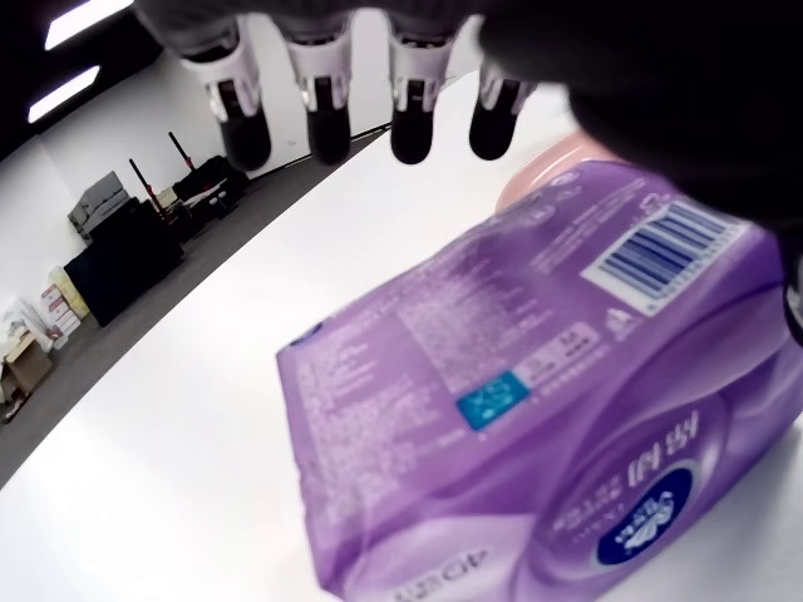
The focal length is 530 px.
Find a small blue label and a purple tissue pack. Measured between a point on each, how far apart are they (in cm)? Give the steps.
Small blue label: at (499, 394), depth ~ 9.0 cm
Purple tissue pack: at (528, 410), depth ~ 8.3 cm
Gap in the image plane ~ 0.4 cm
Depth gap = 9.0 - 8.3 = 0.7 cm
Distance = sqrt(gap in the image plane**2 + depth gap**2) = sqrt(0.4**2 + 0.7**2) = 0.8 cm
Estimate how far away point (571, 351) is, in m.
0.09
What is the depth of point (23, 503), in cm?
33.1
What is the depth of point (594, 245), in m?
0.11
